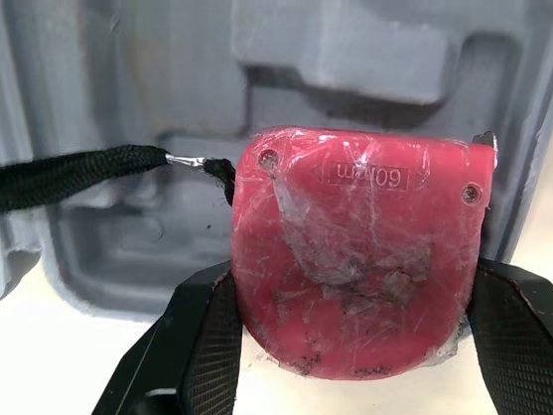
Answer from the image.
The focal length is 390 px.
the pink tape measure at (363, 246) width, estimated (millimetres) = 55
